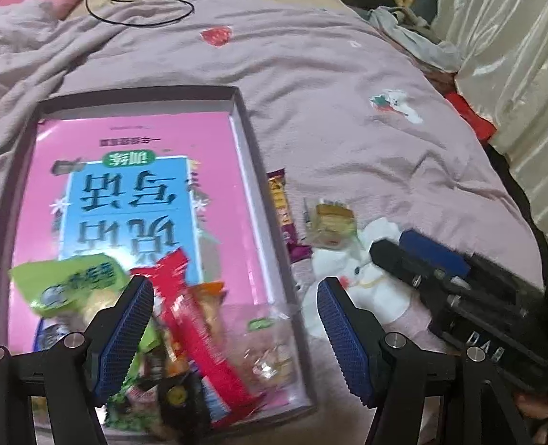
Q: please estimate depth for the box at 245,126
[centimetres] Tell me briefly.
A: In camera coordinates, the box at 245,126 has a depth of 27.7 centimetres.
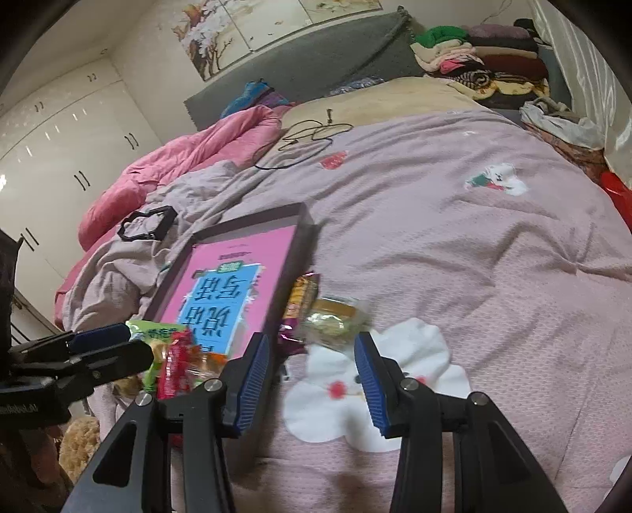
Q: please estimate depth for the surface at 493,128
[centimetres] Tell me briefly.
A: In camera coordinates, the surface at 493,128 has a depth of 32.0 centimetres.
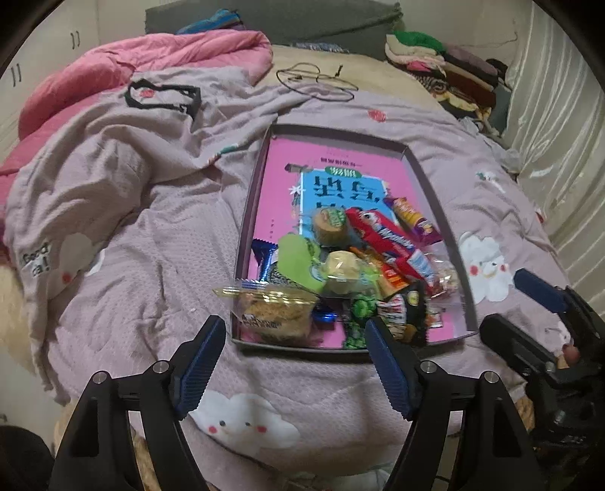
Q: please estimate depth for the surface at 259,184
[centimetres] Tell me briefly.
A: In camera coordinates, the surface at 259,184 has a depth of 26.2 centimetres.
